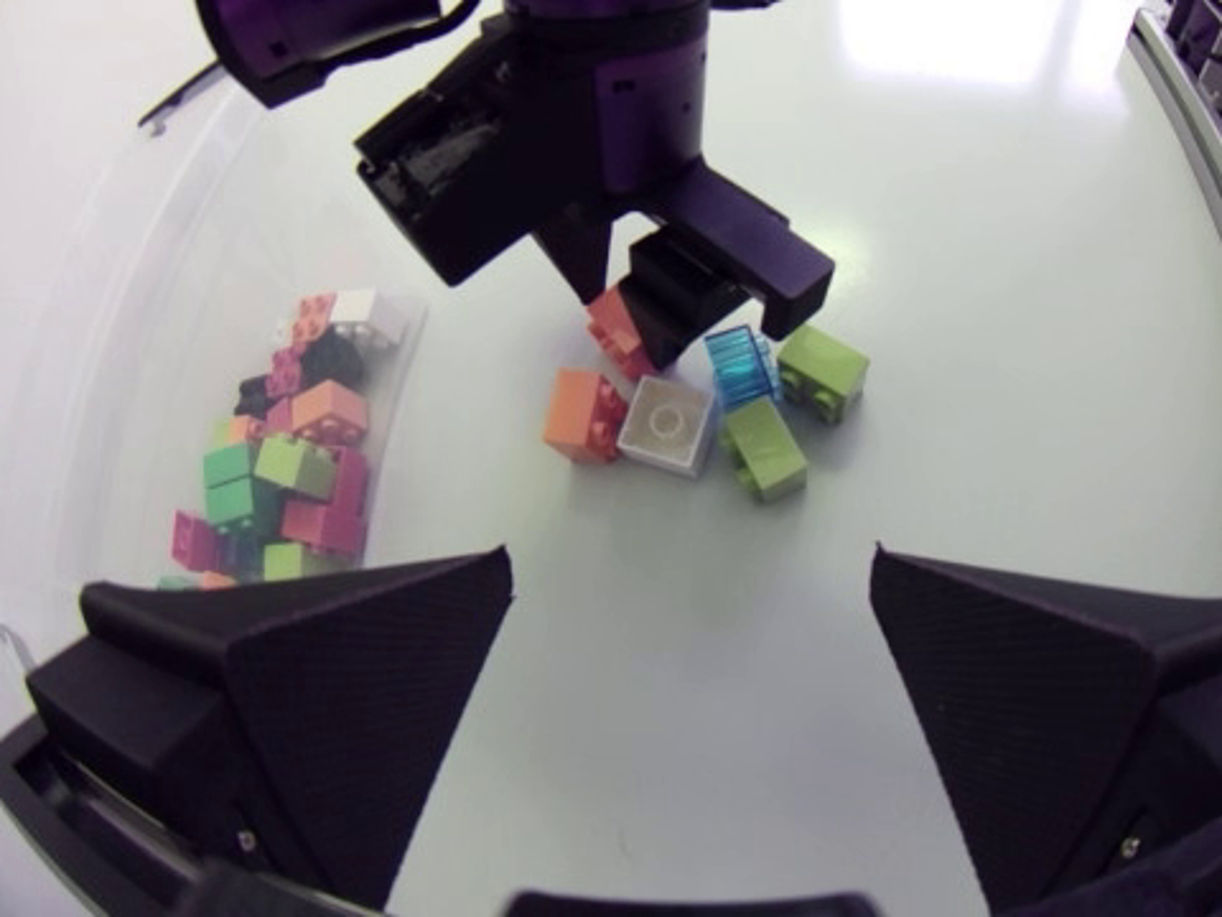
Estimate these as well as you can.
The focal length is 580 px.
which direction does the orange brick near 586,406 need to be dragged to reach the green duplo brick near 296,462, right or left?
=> left
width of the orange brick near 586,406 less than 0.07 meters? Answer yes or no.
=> yes
